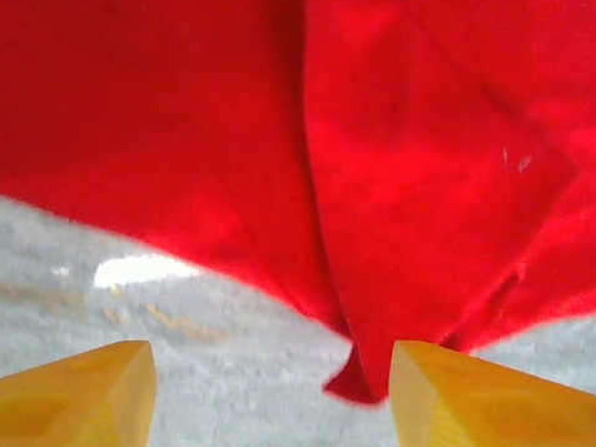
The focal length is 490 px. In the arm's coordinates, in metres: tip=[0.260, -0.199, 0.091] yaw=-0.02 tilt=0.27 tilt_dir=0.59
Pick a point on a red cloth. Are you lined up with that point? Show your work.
Red cloth: pixel (366, 98)
Where the gripper would land: (223, 228)
Offset right in the image ≈ 0.044 m
Offset up in the image ≈ 0.042 m
Image right, in the arm's axes = (cos(yaw), sin(yaw)) = (cos(-0.02), sin(-0.02)) = (1.000, -0.020)
Image up, in the arm's axes = (-sin(yaw), cos(yaw)) = (0.020, 1.000)
Move = offset right × image right + offset up × image up = 0.044 × (1.000, -0.020) + 0.042 × (0.020, 1.000) = (0.045, 0.041) m
Target = tip + move = (0.260, -0.199) + (0.045, 0.041) = (0.305, -0.158) m
Distance to move = √(0.045² + 0.041²) = 0.061 m
Lined up (within 0.02 m)? 0.061 ≥ 0.02, so no
